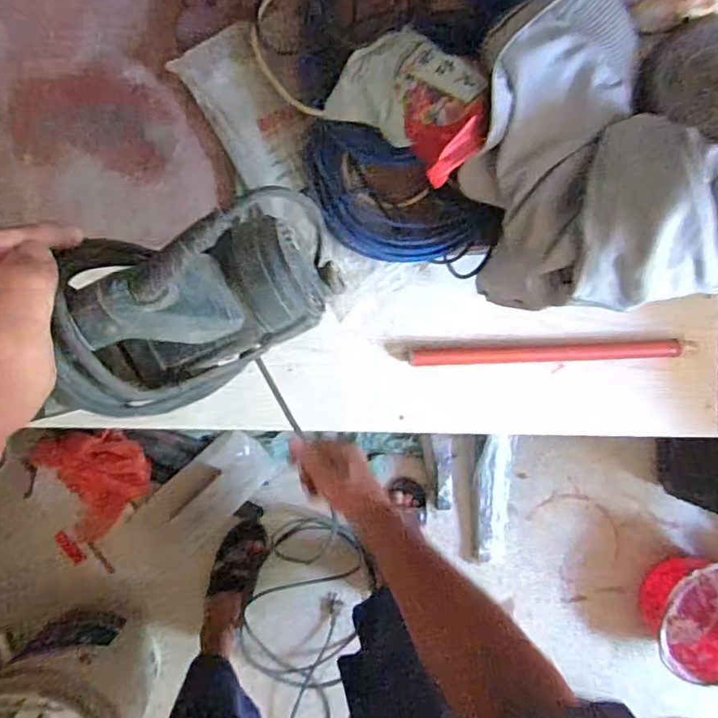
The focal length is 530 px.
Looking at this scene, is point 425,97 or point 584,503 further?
point 584,503

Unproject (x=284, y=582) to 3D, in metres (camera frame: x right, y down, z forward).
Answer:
(-0.168, 0.510, 1.218)

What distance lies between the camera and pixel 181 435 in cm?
116.8

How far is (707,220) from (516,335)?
41.0 cm

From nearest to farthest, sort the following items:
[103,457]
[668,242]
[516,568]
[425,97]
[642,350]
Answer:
[668,242] → [425,97] → [642,350] → [103,457] → [516,568]

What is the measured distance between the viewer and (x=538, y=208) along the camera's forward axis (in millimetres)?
573

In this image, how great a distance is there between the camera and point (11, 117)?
0.736 m

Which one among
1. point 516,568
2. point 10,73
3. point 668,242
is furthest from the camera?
point 516,568

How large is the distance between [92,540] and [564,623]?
114.9cm

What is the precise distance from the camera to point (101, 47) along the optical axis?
2.445 ft

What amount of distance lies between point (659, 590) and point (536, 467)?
1.479ft

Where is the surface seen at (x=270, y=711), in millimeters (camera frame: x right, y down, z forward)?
(-208, 829, 1257)

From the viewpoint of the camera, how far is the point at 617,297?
537 mm

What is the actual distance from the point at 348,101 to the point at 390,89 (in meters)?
0.069

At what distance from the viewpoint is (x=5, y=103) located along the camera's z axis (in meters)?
0.734

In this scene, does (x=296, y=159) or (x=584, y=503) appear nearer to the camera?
(x=296, y=159)

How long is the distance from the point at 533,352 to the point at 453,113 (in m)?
0.464

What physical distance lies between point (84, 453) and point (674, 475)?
132.2 centimetres

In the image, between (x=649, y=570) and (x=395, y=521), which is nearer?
(x=395, y=521)

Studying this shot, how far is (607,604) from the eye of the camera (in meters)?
1.336

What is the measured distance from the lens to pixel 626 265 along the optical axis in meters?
0.521

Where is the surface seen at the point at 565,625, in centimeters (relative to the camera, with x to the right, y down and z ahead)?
(52.2, 67.4, 132.0)

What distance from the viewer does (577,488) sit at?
132.4 centimetres
